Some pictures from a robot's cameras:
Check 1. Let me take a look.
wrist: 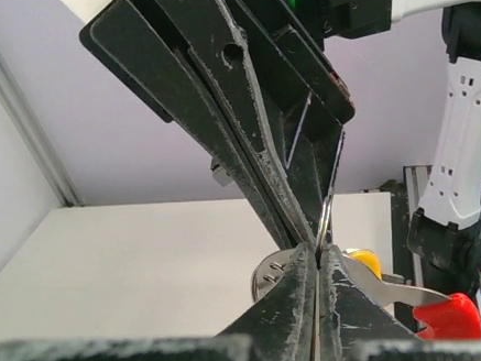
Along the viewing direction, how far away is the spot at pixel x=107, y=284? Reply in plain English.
About 83.4cm.
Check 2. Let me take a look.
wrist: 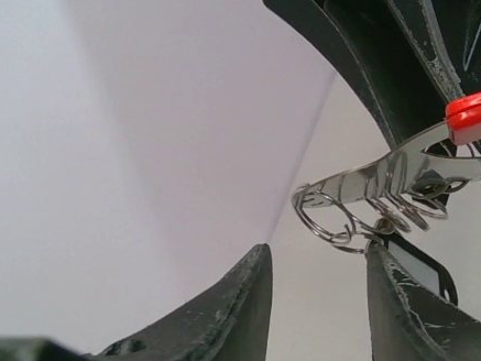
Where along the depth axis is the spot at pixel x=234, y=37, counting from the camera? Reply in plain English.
The depth is 94.7cm.
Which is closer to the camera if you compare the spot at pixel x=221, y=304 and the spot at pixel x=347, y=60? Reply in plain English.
The spot at pixel x=221, y=304, I think.
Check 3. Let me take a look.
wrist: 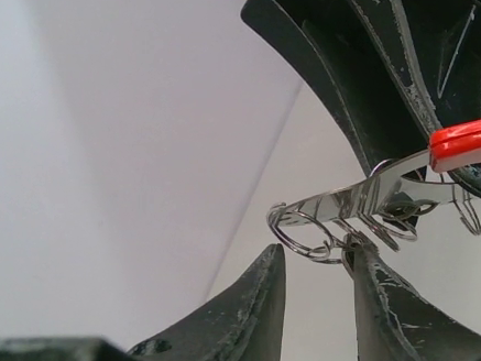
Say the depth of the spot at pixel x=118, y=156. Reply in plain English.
It's about 82.0cm away.
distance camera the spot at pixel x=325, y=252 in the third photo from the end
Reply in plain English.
It's 13.2cm away.
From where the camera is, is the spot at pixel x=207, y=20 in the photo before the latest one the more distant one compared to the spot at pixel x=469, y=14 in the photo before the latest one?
yes
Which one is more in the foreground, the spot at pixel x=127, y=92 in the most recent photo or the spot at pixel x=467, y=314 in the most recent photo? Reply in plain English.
The spot at pixel x=467, y=314 in the most recent photo is closer to the camera.
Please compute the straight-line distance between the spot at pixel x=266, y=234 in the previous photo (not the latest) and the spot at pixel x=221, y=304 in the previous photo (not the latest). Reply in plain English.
roughly 82.1cm
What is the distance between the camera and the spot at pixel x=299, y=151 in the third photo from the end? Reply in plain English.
About 19.1cm from the camera.
